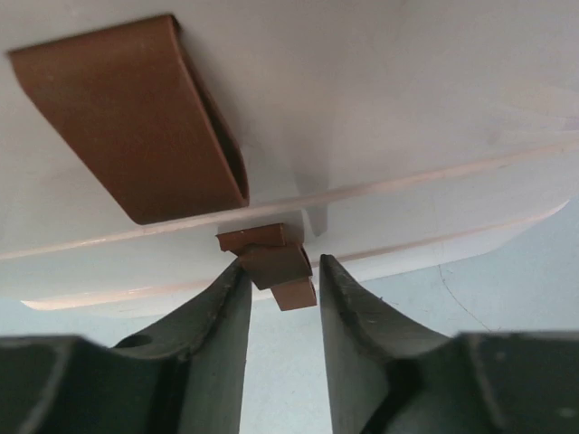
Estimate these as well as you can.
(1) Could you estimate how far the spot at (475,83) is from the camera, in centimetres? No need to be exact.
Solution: 7 cm
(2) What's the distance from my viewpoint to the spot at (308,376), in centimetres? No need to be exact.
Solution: 23 cm
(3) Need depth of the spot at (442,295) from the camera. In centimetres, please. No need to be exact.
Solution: 23 cm
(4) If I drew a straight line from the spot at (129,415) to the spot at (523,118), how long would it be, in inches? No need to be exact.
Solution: 4 in
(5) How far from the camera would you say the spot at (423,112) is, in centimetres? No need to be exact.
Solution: 8 cm
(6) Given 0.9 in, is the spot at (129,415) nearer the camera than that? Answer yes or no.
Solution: No
